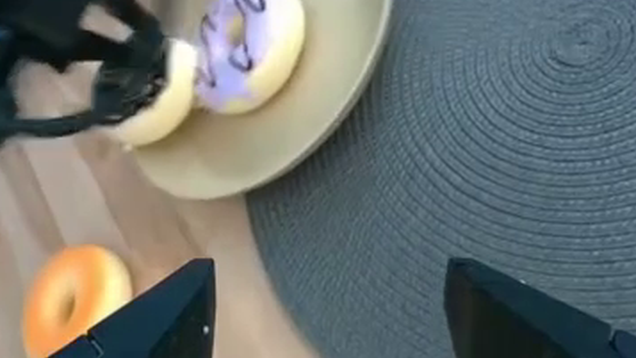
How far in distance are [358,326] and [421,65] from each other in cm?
13.6

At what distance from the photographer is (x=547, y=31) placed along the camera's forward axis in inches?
10.78

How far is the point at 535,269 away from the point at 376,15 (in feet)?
0.492

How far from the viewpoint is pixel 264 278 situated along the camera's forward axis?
0.303m

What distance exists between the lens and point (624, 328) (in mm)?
215

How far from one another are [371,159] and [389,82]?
4.3 centimetres

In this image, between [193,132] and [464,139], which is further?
[193,132]

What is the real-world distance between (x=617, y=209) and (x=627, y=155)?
0.90 inches

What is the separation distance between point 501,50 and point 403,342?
0.145 meters

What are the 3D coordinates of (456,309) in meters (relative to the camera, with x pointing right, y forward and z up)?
(0.026, 0.110, -0.024)

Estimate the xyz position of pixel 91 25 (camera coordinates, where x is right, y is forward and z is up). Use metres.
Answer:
(-0.128, 0.321, 0.087)

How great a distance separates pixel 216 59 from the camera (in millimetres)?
338

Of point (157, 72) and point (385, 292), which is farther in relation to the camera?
point (157, 72)

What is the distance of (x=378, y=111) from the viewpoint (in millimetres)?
305

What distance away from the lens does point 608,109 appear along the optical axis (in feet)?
0.811

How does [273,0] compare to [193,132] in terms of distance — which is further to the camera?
[193,132]

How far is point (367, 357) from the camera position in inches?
10.18

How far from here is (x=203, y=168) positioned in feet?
1.160

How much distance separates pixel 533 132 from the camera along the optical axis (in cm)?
26.0

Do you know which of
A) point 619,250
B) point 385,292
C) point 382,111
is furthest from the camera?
point 382,111

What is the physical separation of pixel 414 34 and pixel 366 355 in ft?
0.547

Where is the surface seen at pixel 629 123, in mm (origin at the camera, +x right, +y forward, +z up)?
(126, 241, 22)

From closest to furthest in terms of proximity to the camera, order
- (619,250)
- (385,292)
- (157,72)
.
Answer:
(619,250)
(385,292)
(157,72)
